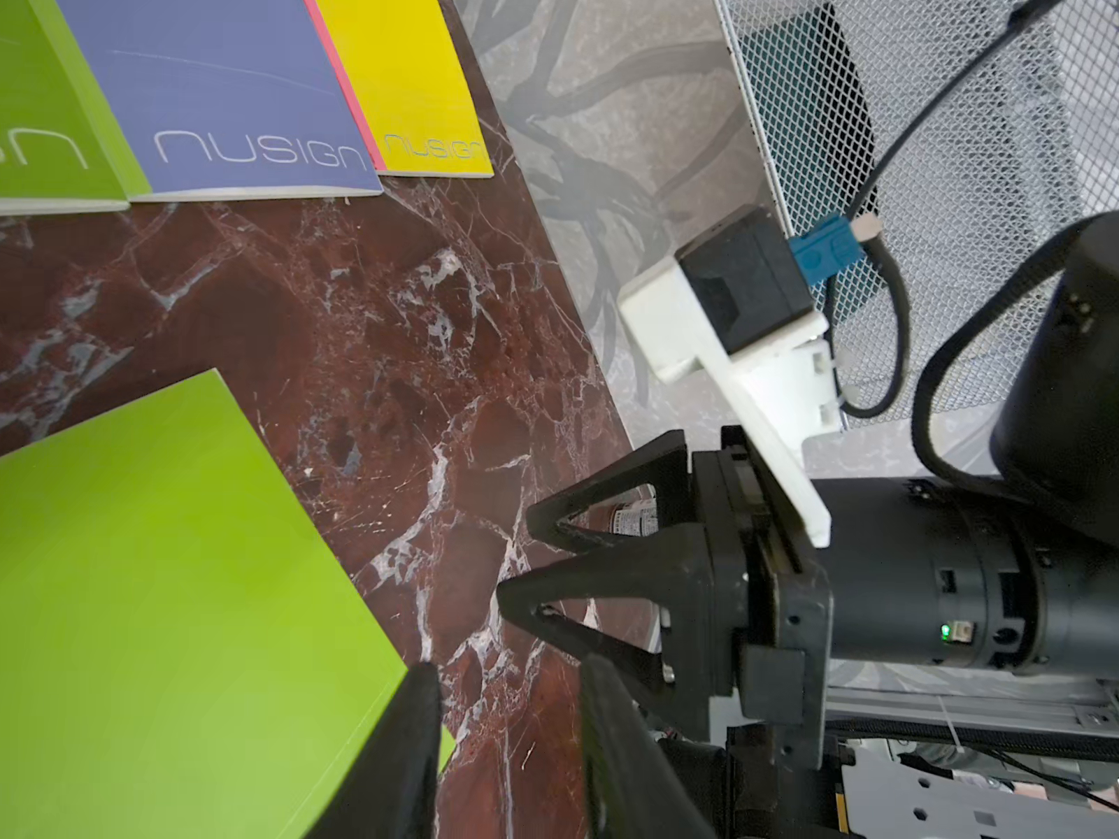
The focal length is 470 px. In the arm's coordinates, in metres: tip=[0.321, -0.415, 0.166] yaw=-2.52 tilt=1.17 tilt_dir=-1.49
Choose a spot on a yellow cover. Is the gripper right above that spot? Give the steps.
Yellow cover: pixel (395, 59)
Where the gripper would land: (214, 672)
Error right in the picture: about 0.022 m
Error up in the picture: about 0.372 m
Picture right, in the arm's axes = (cos(yaw), sin(yaw)) = (cos(-2.52), sin(-2.52)) = (-0.813, -0.582)
Picture up, in the arm's axes = (-sin(yaw), cos(yaw)) = (0.582, -0.813)
Move = error right * picture right + error up * picture up = 0.022 * (-0.813, -0.582) + 0.372 * (0.582, -0.813) = (0.199, -0.315) m
New position = tip + move = (0.321, -0.415) + (0.199, -0.315) = (0.520, -0.730) m
Length of the move = sqrt(0.199^2 + (-0.315)^2) = 0.373 m
Lined up (within 0.02 m)? 0.373 >= 0.02, so no
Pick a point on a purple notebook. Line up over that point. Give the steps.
Purple notebook: pixel (217, 80)
Where the gripper would land: (214, 672)
Error right in the picture: about -0.065 m
Error up in the picture: about 0.242 m
Picture right, in the arm's axes = (cos(yaw), sin(yaw)) = (cos(-2.52), sin(-2.52)) = (-0.813, -0.582)
Picture up, in the arm's axes = (-sin(yaw), cos(yaw)) = (0.582, -0.813)
Move = error right * picture right + error up * picture up = -0.065 * (-0.813, -0.582) + 0.242 * (0.582, -0.813) = (0.194, -0.159) m
New position = tip + move = (0.321, -0.415) + (0.194, -0.159) = (0.515, -0.574) m
Length of the move = sqrt(0.194^2 + (-0.159)^2) = 0.251 m
Lined up already (within 0.02 m)? 0.251 >= 0.02, so no
